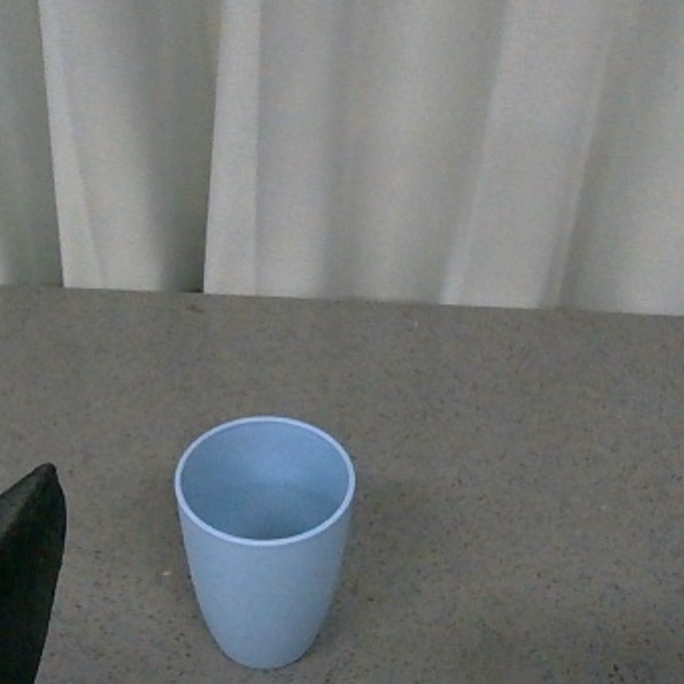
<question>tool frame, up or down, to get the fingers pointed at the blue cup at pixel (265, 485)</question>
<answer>You'd move down.</answer>
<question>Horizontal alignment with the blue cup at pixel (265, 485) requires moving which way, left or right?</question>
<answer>Left.</answer>
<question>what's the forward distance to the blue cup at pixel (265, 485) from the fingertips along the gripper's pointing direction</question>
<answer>Still 230 mm.</answer>
